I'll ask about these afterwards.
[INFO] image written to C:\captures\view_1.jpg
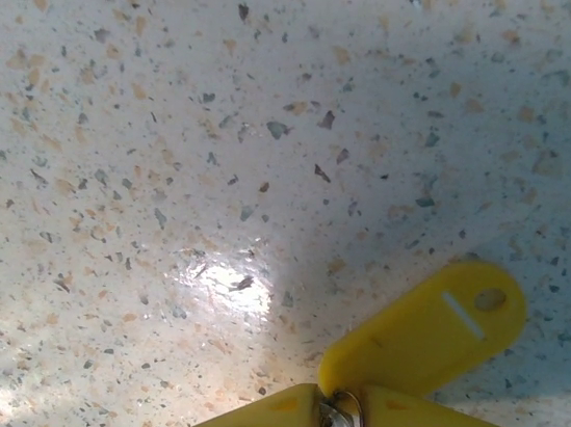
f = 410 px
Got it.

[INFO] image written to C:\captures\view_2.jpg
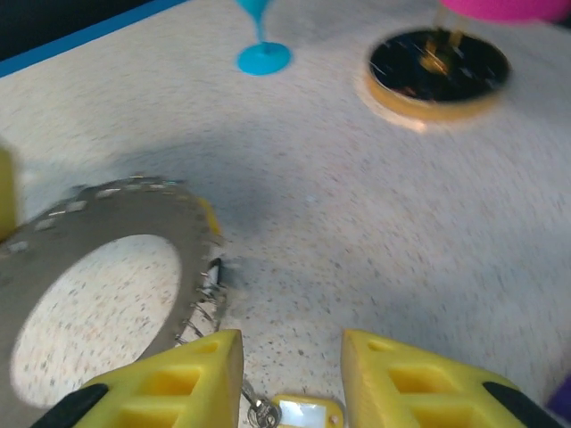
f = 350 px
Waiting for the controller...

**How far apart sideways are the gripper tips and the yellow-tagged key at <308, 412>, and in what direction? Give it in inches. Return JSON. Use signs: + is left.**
{"left_in": -0.5}

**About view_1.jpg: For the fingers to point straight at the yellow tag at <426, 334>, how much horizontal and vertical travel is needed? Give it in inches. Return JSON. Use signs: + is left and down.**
{"left_in": -0.7, "down_in": -0.8}

